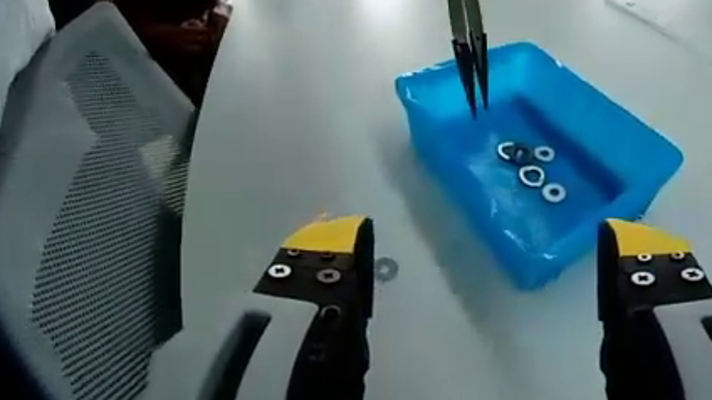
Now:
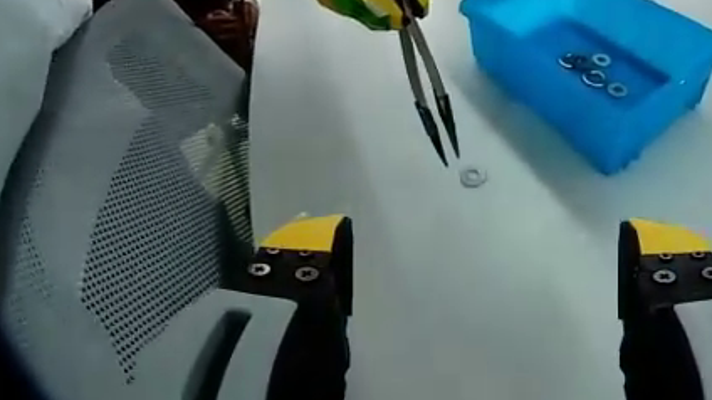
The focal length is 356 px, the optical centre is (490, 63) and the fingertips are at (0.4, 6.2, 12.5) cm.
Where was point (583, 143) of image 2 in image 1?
[504, 253]
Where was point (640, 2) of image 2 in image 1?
[595, 96]
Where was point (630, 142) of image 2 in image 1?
[554, 260]
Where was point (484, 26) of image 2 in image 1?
[418, 109]
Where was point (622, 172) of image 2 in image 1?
[540, 288]
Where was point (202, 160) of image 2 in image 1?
[143, 197]
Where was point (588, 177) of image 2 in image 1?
[505, 288]
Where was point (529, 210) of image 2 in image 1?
[436, 318]
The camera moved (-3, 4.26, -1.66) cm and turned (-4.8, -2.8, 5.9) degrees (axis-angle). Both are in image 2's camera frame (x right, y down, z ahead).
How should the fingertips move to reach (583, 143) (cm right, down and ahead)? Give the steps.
In image 1: (504, 253)
Lens distortion: too large to triangulate
Depth ≈ 19.8 cm
Right of the camera ≈ 5.4 cm
Down from the camera ≈ 4.7 cm
Offset = (right, down, depth) - fingertips = (5.4, 4.7, 19.8) - (0.4, 6.2, 12.5) = (5.0, -1.5, 7.3) cm
Would closing now pinch that exact spot? no
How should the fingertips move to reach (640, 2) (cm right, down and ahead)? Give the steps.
In image 1: (595, 96)
Lens distortion: too large to triangulate
Depth ≈ 25.8 cm
Right of the camera ≈ 11.8 cm
Down from the camera ≈ -4.8 cm
Offset = (right, down, depth) - fingertips = (11.8, -4.8, 25.8) - (0.4, 6.2, 12.5) = (11.4, -11.0, 13.3) cm
Would closing now pinch that exact spot? no
